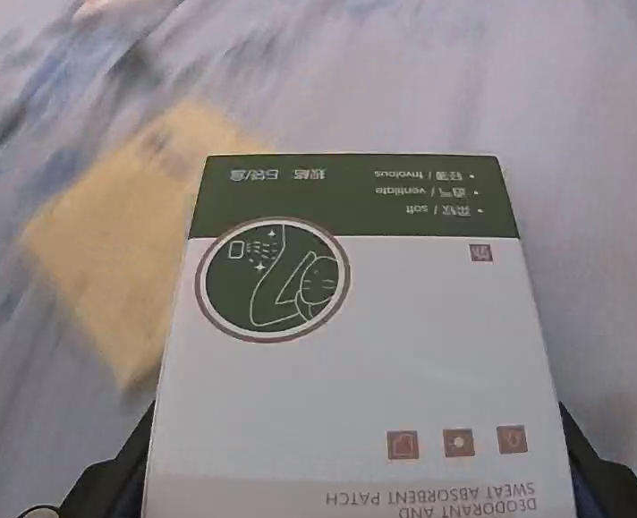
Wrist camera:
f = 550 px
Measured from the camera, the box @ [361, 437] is 3.6 inches away.
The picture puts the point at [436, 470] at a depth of 3.4 inches.
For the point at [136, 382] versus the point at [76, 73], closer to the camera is the point at [136, 382].
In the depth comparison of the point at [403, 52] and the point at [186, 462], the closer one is the point at [186, 462].
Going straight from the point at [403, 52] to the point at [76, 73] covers 8.0 inches.
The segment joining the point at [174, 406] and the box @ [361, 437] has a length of 1.4 inches.
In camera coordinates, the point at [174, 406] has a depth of 3.8 inches.
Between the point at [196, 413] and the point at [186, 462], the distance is 0.4 inches.
